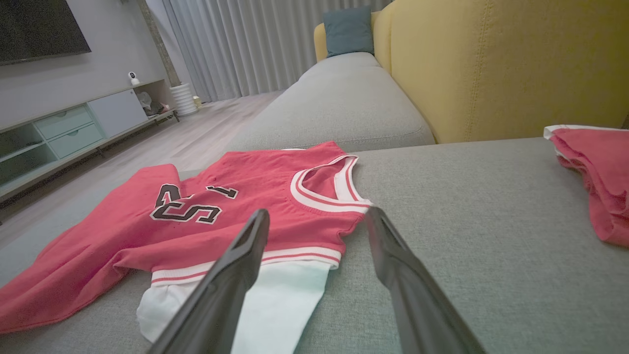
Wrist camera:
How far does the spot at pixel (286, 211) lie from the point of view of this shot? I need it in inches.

9.9 inches

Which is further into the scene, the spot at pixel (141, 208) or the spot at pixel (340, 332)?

The spot at pixel (141, 208)

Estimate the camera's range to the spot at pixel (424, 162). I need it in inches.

12.5 inches

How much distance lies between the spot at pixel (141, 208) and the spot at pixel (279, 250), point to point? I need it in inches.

8.2 inches

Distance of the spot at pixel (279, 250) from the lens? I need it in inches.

8.2 inches

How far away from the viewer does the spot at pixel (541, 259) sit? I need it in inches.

6.6 inches

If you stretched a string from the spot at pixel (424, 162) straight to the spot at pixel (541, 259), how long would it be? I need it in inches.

6.9 inches

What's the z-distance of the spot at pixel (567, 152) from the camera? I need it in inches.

8.8 inches

